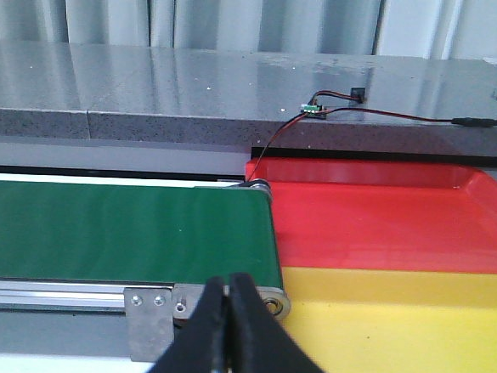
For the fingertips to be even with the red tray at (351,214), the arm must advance 385 millimeters.
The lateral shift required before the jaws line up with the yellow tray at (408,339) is 143 millimeters right.
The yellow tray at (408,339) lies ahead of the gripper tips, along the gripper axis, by 179 millimeters.
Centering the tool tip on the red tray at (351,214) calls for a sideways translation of 152 millimeters right.
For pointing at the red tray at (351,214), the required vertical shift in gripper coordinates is down.
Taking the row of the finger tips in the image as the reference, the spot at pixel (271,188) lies above it.
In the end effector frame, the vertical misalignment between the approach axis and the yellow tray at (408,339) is 157 millimeters down.
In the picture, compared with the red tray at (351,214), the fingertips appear lower.
